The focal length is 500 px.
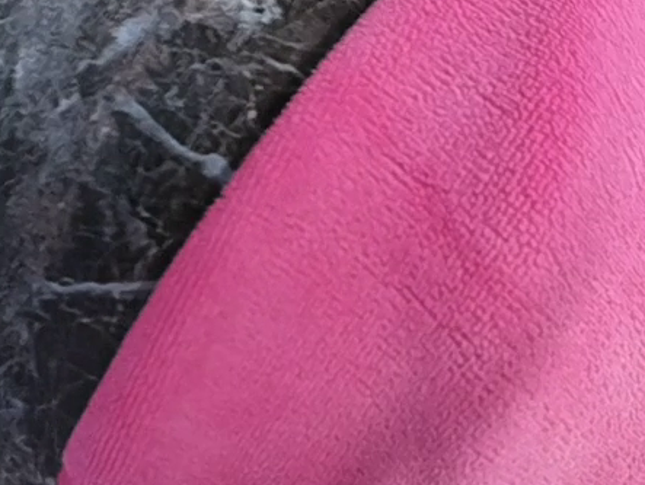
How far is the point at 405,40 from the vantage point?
85mm

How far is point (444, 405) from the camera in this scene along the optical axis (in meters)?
0.085

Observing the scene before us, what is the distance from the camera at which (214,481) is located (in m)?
0.089

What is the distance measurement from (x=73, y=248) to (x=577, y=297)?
0.331ft

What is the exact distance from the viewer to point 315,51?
93mm

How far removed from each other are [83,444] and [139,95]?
0.245 ft

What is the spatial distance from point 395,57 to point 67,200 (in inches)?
2.86

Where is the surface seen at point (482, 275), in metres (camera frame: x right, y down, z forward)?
(0.028, 0.005, 0.084)

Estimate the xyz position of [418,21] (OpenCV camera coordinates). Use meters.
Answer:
(0.018, -0.040, 0.084)

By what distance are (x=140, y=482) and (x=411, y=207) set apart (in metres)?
0.076

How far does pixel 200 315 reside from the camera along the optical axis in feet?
0.288

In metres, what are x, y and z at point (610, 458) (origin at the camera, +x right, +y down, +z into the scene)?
(0.058, 0.041, 0.081)

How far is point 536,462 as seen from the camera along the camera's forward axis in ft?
0.271

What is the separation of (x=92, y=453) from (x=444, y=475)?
0.234 ft

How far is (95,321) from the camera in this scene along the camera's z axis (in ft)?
0.319

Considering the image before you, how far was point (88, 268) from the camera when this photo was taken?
97 millimetres

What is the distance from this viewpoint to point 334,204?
8.6 centimetres

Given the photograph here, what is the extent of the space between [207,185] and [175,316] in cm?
2.6
